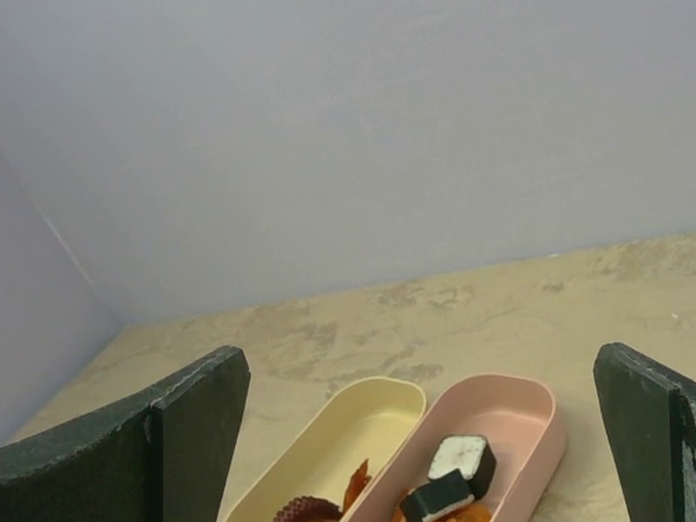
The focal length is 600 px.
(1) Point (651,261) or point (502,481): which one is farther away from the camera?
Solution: point (651,261)
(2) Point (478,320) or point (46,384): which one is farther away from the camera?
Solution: point (46,384)
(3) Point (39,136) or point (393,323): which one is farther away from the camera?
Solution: point (39,136)
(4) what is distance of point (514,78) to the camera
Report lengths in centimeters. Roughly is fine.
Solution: 59cm
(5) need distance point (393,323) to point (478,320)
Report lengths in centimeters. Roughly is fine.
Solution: 11cm
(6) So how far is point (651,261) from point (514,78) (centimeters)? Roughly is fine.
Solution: 23cm
